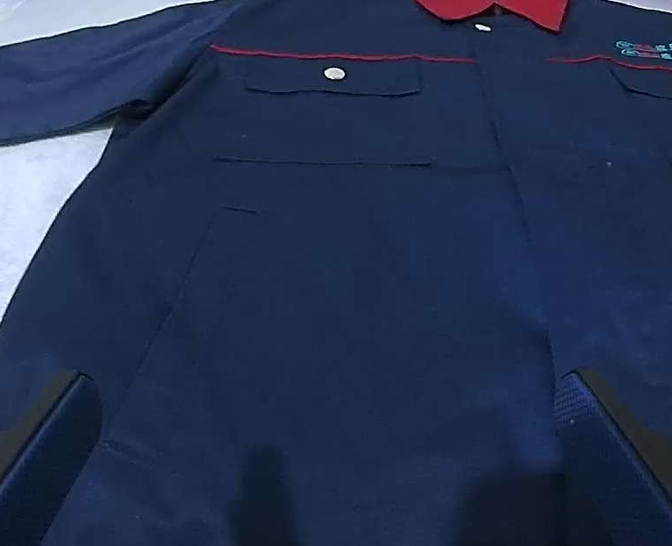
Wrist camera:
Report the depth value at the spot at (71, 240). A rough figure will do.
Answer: ~24 centimetres
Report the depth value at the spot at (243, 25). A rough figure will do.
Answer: ~40 centimetres
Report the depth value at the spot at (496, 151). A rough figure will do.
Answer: ~29 centimetres
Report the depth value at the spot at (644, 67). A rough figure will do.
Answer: ~35 centimetres
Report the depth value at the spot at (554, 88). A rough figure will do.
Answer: ~33 centimetres
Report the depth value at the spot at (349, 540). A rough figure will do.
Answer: ~17 centimetres
